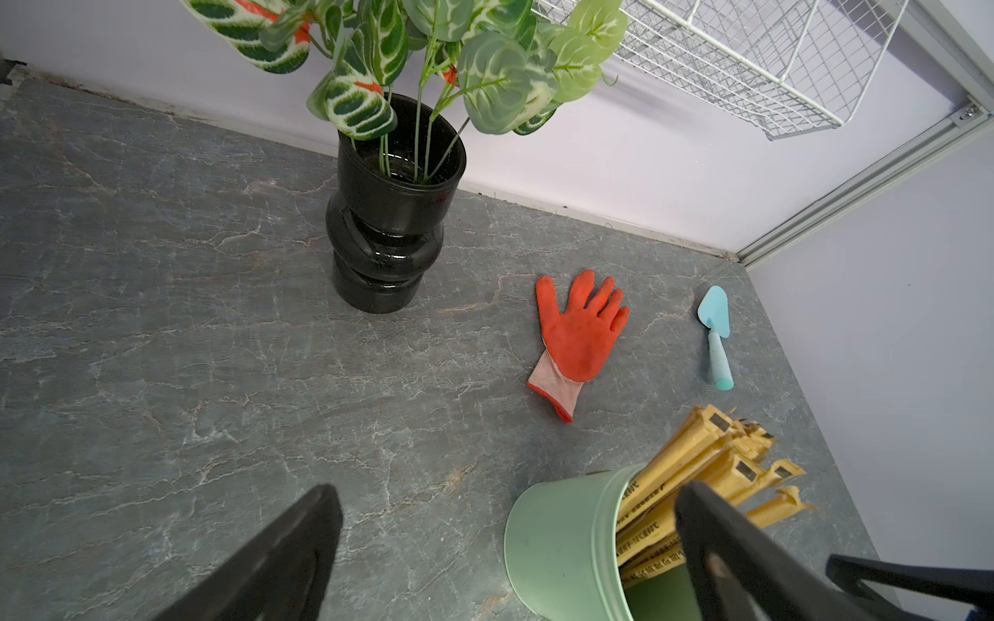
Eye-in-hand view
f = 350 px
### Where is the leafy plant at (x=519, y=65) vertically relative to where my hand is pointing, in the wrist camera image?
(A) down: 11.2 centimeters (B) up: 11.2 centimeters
(B)

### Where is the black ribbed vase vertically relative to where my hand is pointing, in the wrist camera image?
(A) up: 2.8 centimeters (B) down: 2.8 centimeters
(A)

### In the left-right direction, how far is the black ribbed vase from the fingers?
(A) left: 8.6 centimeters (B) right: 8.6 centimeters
(A)

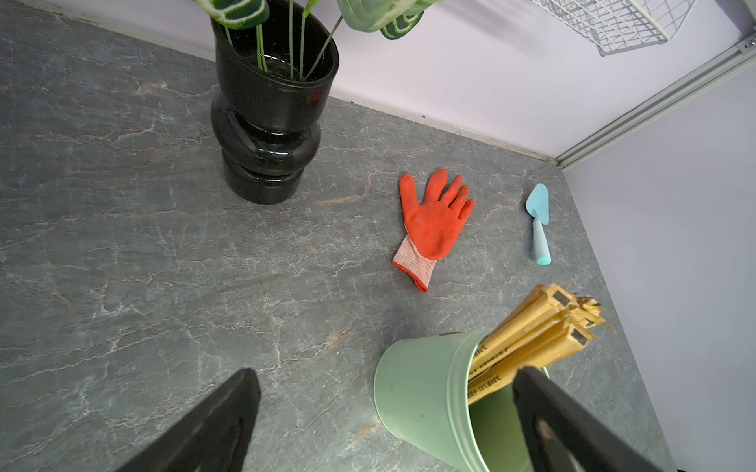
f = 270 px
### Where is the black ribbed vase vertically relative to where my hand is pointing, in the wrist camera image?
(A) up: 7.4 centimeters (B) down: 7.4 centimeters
(A)

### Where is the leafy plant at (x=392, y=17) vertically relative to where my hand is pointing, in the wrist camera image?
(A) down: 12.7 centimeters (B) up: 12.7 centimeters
(B)

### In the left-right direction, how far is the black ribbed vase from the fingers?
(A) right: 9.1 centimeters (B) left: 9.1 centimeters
(B)

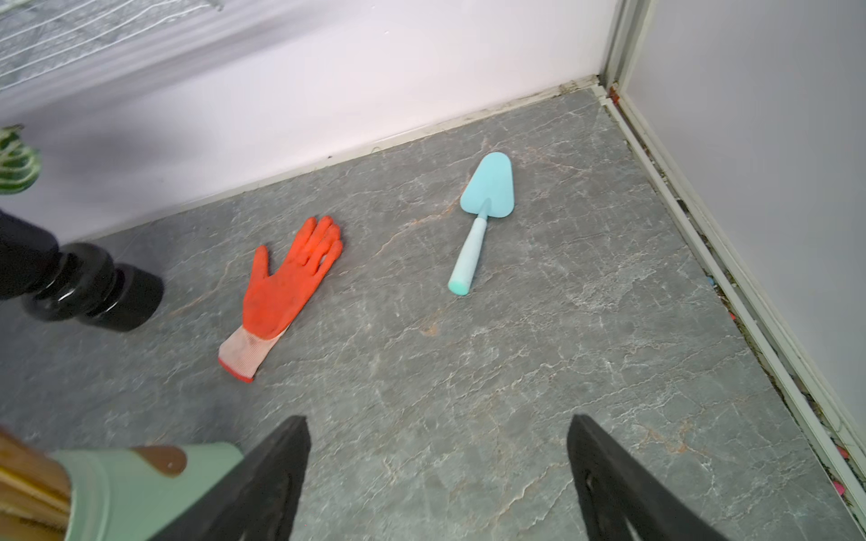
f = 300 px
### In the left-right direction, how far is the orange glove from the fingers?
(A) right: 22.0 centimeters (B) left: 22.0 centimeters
(B)

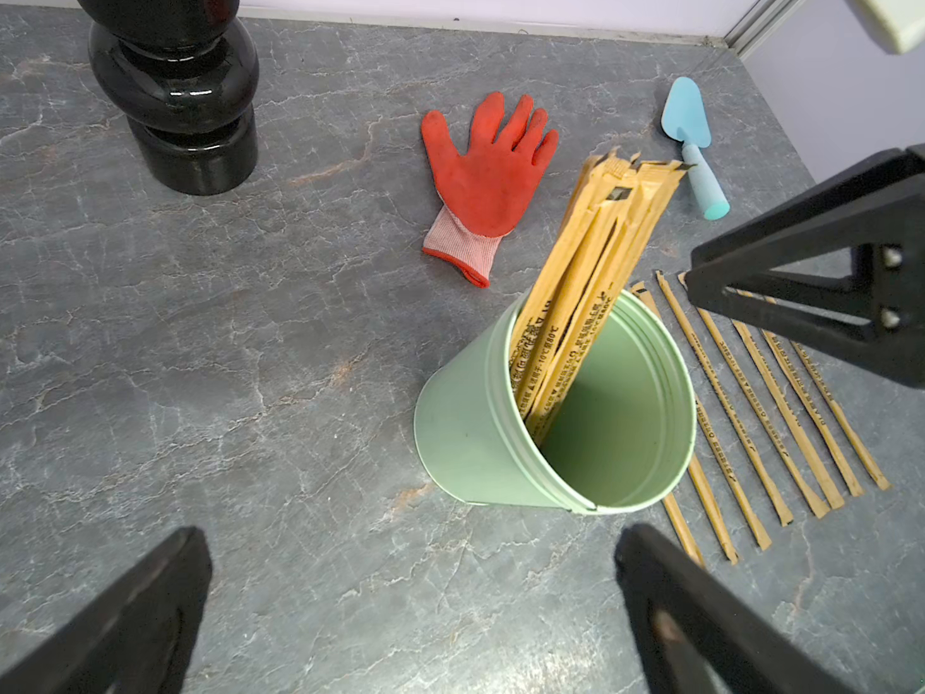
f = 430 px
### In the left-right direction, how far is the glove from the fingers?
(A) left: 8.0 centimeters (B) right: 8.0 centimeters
(B)

